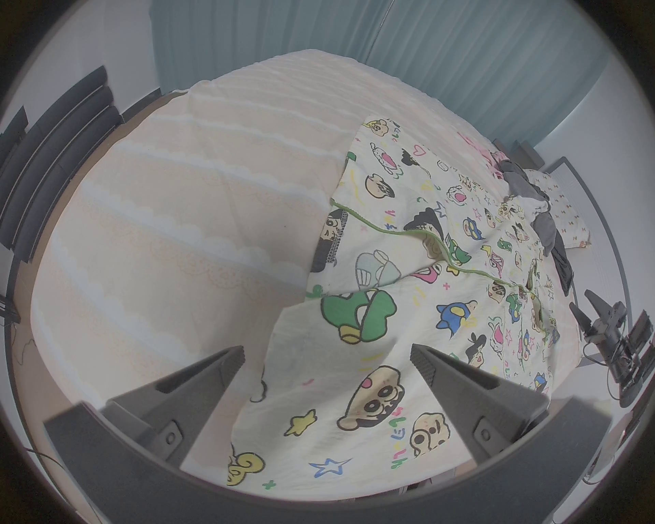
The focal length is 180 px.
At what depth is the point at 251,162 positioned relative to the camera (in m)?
0.159

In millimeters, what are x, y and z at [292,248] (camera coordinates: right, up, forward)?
(-25, 10, 134)

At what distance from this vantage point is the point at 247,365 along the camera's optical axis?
3.74 inches

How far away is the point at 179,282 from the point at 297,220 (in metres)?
0.103

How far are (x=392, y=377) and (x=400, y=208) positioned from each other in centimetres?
16.3

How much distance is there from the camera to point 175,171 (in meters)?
0.133

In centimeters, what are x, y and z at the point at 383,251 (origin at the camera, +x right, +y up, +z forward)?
(5.0, 0.9, 15.1)

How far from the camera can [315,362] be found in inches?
3.98

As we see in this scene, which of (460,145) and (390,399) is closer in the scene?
(390,399)

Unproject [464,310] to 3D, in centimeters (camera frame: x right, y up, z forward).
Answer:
(13.5, -4.8, 14.1)

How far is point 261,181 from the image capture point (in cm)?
15.2

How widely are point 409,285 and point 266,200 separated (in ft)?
0.462

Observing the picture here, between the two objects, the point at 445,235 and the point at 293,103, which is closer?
the point at 445,235

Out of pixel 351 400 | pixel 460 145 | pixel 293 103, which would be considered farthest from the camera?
pixel 460 145

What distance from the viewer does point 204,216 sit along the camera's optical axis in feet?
0.409

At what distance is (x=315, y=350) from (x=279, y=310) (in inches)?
1.38

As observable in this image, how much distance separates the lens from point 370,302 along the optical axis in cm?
11.9

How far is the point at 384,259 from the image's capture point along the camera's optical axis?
0.147 m

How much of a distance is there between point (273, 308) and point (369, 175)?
0.591 ft

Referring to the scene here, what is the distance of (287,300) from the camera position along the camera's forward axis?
0.118 metres

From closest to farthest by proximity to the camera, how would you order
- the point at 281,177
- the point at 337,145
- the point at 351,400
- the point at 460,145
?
1. the point at 351,400
2. the point at 281,177
3. the point at 337,145
4. the point at 460,145

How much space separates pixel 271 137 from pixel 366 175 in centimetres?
12.3

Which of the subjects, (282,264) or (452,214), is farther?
(452,214)
